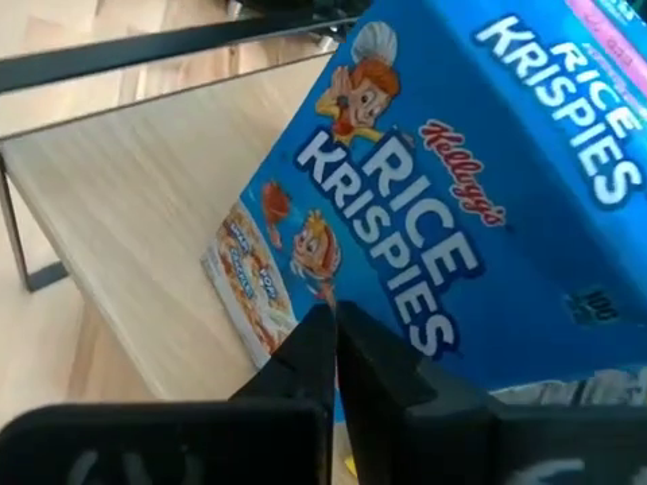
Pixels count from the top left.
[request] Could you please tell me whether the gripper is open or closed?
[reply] It looks closed
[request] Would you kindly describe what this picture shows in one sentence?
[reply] A black gripper is in front of a large blue Kellogg's Rice Krispies box beside a light wooden surface, with a wood-look floor behind.
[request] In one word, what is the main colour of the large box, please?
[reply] Blue
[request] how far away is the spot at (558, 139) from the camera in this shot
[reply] 7.6 centimetres
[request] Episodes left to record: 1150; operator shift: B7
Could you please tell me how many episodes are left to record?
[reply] 1150 episodes
